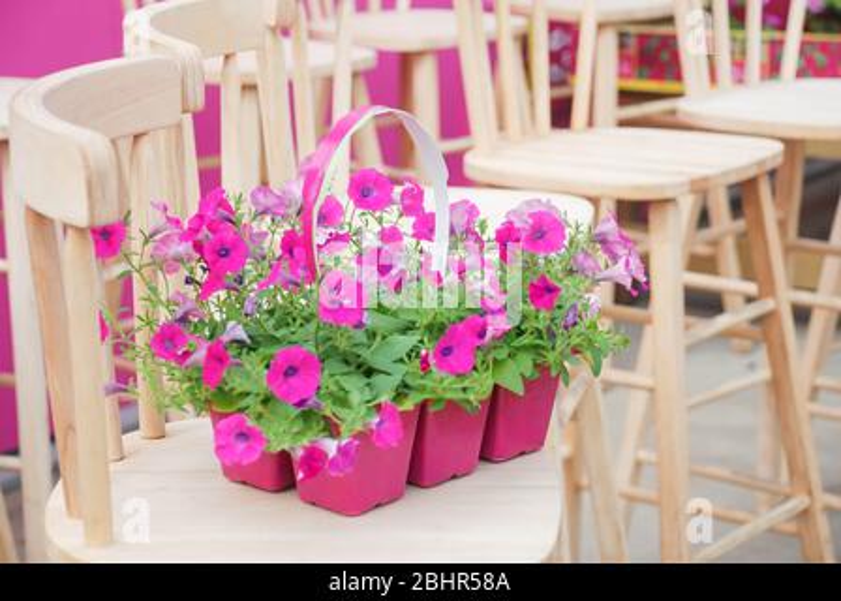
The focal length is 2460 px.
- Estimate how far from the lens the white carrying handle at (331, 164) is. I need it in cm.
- 179.9 centimetres or so.
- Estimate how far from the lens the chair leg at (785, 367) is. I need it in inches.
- 117.5 inches, roughly.
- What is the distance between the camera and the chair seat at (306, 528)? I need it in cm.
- I'd say 181.4 centimetres.
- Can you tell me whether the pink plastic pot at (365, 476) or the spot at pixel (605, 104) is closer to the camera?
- The pink plastic pot at (365, 476) sits closer.
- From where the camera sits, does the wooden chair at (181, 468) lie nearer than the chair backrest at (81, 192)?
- no
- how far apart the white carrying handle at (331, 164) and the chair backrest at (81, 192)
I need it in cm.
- Around 24.7 centimetres.
